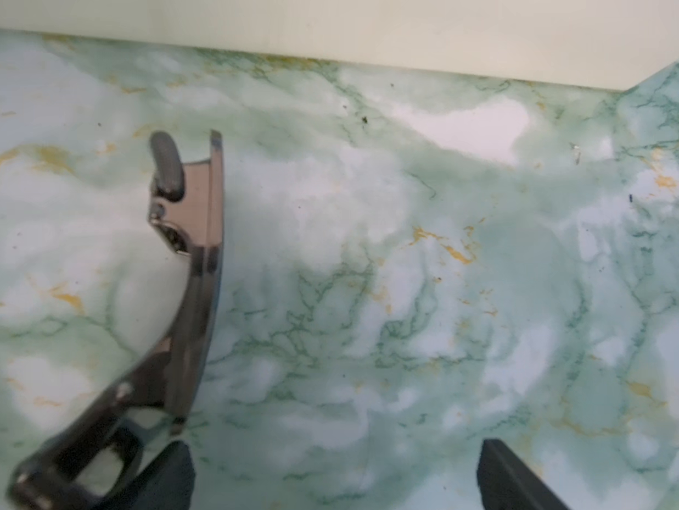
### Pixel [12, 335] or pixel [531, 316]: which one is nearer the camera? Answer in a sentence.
Of pixel [12, 335] and pixel [531, 316], the one in front from the camera's view is pixel [12, 335].

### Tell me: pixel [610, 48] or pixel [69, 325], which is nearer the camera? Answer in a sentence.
Checking pixel [610, 48] against pixel [69, 325], the one with less depth is pixel [69, 325].

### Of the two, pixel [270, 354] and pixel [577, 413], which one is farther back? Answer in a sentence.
Of the two, pixel [270, 354] and pixel [577, 413], the farther is pixel [577, 413].

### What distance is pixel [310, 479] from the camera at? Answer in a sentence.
The estimated depth of pixel [310, 479] from the camera is 11.9cm.

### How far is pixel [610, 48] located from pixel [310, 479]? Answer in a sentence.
The vector from pixel [610, 48] to pixel [310, 479] has a length of 19.6cm.

